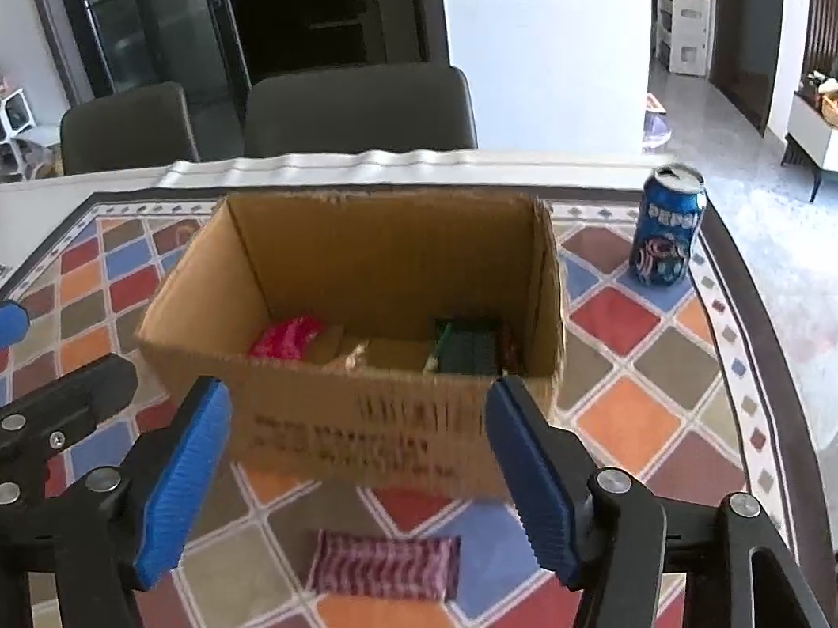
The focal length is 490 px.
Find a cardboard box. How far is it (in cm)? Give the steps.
Position in the image: (383, 265)
Edge pixels: (345, 479), (357, 194)
Apparent size = sqrt((357 - 345)^2 + (479 - 194)^2) = 285 px
Real size ≈ 19.1 cm
Depth = focal length * real size / apparent size = 490 * 19.1 / 285 = 32.8 cm
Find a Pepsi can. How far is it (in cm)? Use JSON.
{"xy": [673, 201], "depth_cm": 35.0}
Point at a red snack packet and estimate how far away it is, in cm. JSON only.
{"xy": [352, 565], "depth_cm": 26.2}
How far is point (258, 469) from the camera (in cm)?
33.6
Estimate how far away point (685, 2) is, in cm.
239.2
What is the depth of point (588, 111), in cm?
128.4
